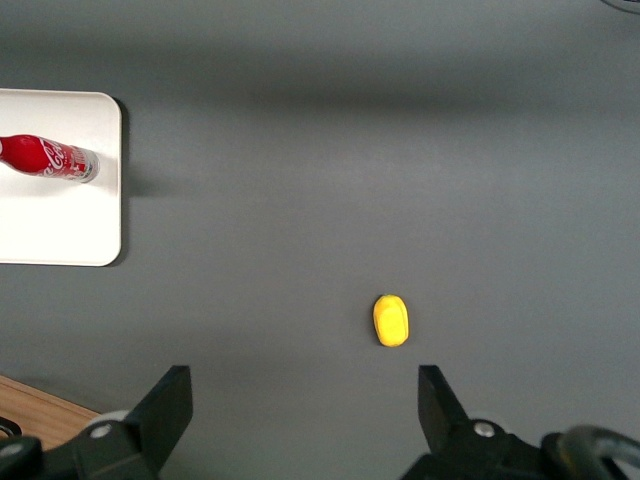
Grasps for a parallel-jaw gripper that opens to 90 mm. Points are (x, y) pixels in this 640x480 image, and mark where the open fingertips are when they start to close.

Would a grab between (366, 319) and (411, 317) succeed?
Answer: Yes

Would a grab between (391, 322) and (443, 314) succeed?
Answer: No

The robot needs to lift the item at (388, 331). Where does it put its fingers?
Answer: [[366, 318], [410, 317]]

